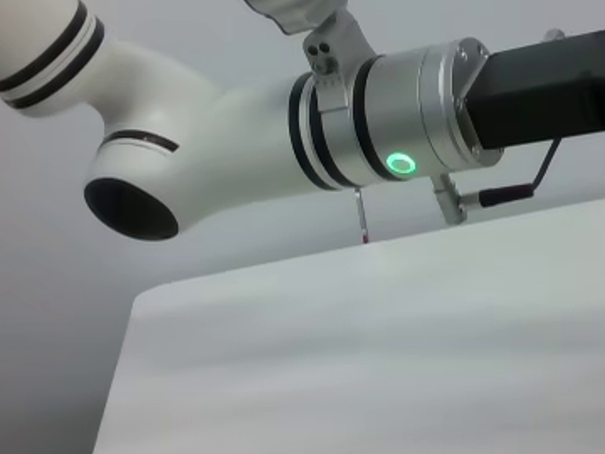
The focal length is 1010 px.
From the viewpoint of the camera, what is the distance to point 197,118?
1.815 feet

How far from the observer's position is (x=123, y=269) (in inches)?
32.51

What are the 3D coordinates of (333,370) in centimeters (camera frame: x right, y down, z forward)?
(1.8, 8.1, 58.0)

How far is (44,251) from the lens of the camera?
818 mm

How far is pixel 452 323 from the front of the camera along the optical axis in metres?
0.617

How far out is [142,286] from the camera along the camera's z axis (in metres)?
0.830

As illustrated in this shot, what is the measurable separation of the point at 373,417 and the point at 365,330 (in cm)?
12.4

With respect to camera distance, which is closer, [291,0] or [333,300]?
[291,0]

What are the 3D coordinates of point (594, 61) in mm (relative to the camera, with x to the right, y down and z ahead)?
(128, -73, 435)

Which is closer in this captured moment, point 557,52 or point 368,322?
point 557,52

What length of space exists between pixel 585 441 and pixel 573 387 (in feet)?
0.183

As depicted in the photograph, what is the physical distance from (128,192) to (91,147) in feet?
0.856

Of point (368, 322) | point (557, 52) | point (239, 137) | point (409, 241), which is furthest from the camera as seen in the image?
point (409, 241)

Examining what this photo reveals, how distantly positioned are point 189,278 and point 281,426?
325 millimetres

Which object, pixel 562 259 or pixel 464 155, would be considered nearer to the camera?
pixel 464 155

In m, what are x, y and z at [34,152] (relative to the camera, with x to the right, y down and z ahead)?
(-0.202, -0.058, 0.798)

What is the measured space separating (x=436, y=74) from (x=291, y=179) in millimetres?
100

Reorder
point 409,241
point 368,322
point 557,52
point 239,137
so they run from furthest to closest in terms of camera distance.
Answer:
point 409,241, point 368,322, point 239,137, point 557,52

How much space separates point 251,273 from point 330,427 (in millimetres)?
300

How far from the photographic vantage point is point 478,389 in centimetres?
52.1

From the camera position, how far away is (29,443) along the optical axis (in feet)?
2.813

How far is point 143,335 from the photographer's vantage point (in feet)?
2.280

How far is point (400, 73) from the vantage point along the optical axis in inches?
19.07
